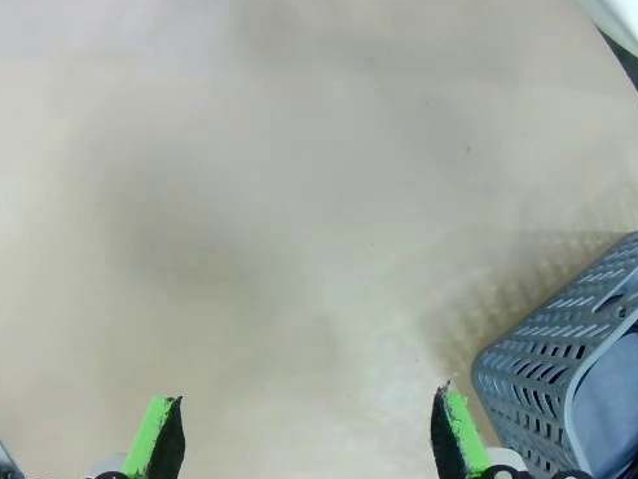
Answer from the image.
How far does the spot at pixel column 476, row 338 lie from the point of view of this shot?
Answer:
roughly 301 millimetres
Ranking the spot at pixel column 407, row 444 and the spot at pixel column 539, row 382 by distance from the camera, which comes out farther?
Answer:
the spot at pixel column 407, row 444
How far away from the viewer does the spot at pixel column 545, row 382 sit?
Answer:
roughly 195 millimetres
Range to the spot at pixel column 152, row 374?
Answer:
roughly 274 millimetres
